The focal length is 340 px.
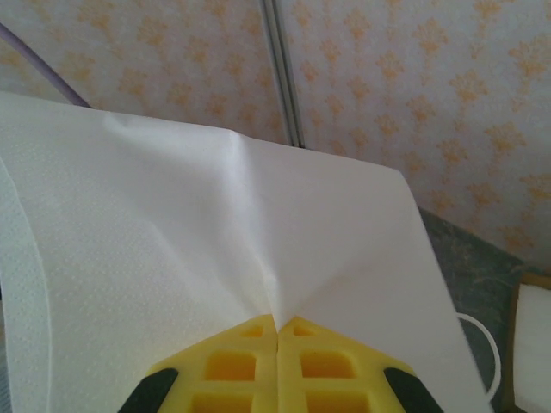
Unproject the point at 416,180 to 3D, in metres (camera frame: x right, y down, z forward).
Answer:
(0.288, -0.049, 0.703)

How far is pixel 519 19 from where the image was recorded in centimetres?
40.9

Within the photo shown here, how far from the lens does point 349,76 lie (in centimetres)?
68.0

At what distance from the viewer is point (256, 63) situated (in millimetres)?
772

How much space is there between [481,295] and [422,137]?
0.298 m

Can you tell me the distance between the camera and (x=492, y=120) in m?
0.506

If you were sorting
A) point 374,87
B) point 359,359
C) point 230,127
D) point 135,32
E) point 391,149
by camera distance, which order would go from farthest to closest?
1. point 230,127
2. point 391,149
3. point 374,87
4. point 135,32
5. point 359,359

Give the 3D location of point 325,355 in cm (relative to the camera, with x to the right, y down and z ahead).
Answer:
(1.0, 3.2, 7.0)

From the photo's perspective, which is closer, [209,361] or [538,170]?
[209,361]

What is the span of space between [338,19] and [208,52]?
265mm

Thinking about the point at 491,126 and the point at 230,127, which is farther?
the point at 230,127

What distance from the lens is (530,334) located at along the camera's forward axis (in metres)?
0.483

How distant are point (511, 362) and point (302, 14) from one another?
696 mm

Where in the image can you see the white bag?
[173,242]

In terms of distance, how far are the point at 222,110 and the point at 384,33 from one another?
382mm

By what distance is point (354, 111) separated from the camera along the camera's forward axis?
28.66 inches

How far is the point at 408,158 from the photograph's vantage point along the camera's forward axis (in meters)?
0.685

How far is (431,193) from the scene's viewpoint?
2.262ft
